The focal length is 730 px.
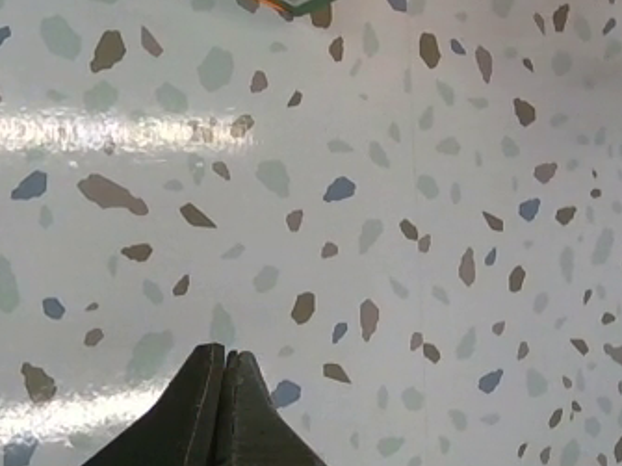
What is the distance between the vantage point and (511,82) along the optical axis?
42.6 centimetres

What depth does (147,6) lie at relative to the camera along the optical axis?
1.006 ft

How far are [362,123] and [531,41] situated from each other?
5.40 inches

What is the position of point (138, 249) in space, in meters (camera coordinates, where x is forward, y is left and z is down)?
(0.303, 0.073, 0.007)

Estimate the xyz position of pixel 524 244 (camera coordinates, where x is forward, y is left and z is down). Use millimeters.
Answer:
(430, -124, 7)

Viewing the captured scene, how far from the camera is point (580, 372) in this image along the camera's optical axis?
455mm

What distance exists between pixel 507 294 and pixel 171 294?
20.6 centimetres

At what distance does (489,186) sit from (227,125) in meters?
0.165

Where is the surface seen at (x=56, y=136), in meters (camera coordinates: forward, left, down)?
(0.285, 0.102, -0.039)

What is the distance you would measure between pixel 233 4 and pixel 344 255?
0.427 feet

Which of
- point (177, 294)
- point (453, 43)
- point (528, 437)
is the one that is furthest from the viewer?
point (528, 437)

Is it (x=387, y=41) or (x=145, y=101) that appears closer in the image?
(x=145, y=101)

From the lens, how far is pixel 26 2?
279mm

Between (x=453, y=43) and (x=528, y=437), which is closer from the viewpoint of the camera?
(x=453, y=43)

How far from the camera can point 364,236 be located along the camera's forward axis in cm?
36.7

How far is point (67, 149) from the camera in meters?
0.288

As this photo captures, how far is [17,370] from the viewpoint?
0.275 meters

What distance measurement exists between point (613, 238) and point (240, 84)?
0.909ft

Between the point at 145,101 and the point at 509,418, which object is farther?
the point at 509,418

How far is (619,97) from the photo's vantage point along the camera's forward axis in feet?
1.575

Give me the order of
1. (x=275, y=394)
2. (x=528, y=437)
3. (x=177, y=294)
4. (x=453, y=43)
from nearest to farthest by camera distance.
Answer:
(x=177, y=294) → (x=275, y=394) → (x=453, y=43) → (x=528, y=437)

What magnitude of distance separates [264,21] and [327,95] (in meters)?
0.047

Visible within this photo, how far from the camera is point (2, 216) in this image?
0.897 feet
